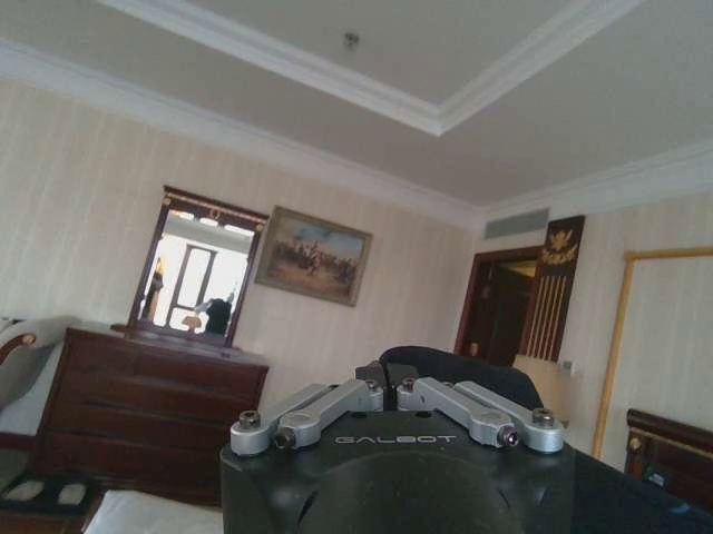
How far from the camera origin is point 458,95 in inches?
91.45

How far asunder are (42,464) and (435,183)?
3.089 m

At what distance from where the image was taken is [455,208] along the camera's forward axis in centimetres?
373.6

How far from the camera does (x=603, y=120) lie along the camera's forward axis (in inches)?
81.73

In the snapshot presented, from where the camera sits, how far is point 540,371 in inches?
93.05

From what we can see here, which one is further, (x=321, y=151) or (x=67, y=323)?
(x=321, y=151)

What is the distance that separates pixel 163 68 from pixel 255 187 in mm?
957

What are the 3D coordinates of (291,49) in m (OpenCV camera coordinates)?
(-0.350, -1.161, 2.254)

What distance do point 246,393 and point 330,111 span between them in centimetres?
179.9

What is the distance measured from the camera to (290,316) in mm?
3277

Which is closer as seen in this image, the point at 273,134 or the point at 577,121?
the point at 577,121

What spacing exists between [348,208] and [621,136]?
1.892m

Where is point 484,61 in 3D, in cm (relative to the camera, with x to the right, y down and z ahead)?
(57.7, -97.9, 201.0)

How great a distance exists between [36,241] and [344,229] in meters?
2.062

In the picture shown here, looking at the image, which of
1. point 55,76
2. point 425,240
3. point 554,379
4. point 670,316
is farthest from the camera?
point 425,240

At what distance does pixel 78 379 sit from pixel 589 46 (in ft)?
9.641

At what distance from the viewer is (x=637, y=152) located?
228.5cm

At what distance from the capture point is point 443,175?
3231 millimetres

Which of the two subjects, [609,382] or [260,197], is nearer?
[609,382]

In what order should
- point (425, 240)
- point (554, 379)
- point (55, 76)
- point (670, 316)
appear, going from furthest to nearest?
point (425, 240) → point (55, 76) → point (554, 379) → point (670, 316)

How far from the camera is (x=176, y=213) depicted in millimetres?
3006

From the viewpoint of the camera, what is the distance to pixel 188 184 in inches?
121.18

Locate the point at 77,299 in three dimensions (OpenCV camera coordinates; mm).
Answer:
(-1841, 172, 2842)
